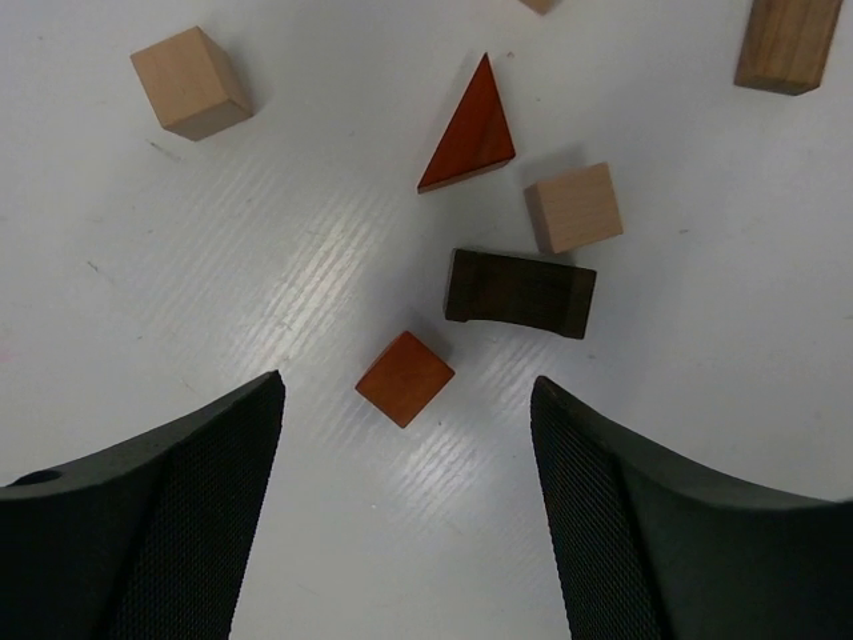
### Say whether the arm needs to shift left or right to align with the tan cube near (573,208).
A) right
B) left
A

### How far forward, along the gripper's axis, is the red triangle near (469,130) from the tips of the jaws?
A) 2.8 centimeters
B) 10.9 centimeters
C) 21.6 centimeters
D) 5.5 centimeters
B

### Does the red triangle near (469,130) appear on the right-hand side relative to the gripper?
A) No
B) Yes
B

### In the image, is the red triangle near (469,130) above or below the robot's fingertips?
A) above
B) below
A

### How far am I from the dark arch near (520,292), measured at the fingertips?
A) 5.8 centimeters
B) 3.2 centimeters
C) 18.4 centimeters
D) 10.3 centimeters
D

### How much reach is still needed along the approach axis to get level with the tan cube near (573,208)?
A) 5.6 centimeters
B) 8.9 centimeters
B

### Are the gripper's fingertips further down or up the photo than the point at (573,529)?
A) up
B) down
A

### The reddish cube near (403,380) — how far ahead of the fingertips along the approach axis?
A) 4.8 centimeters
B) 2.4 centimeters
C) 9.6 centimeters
A

